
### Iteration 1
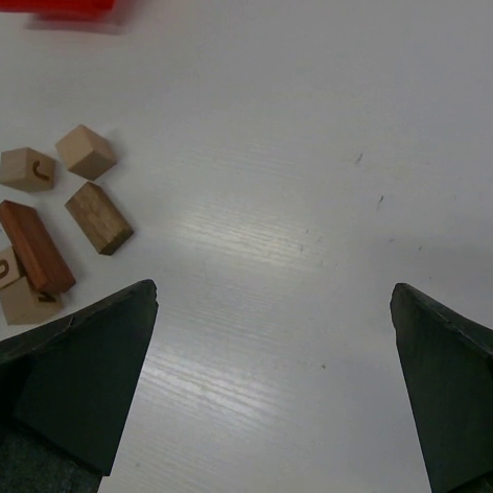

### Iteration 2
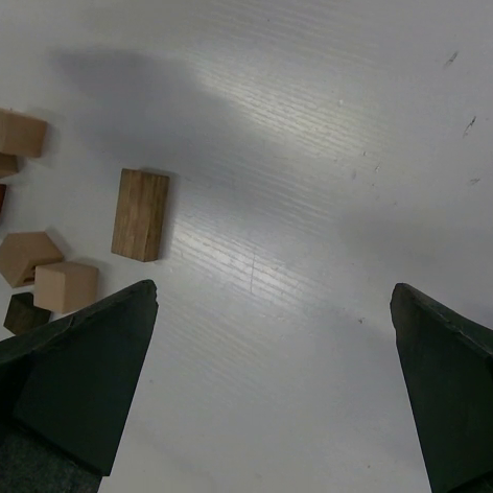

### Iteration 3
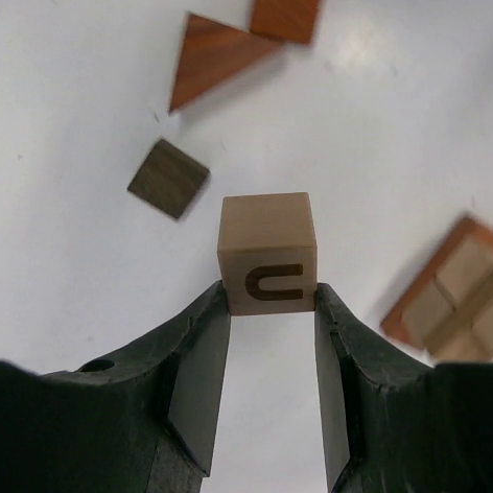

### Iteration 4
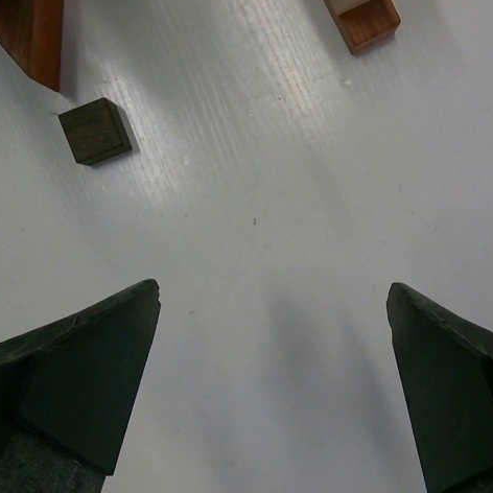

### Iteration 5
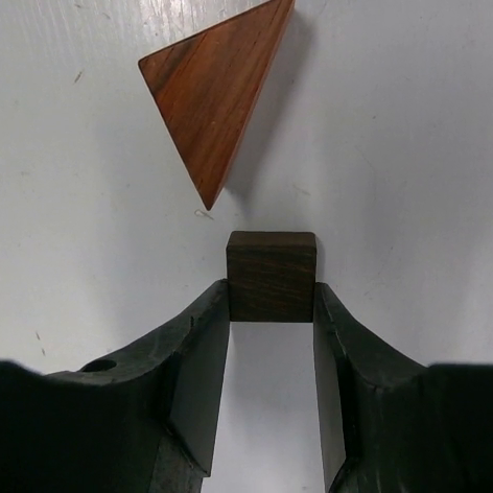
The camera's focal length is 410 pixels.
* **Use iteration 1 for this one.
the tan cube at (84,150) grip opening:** 41 mm
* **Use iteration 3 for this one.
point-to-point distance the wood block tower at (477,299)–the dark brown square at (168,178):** 162 mm
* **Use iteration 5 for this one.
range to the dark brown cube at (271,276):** 138 mm
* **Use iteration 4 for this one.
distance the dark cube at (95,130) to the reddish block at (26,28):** 60 mm
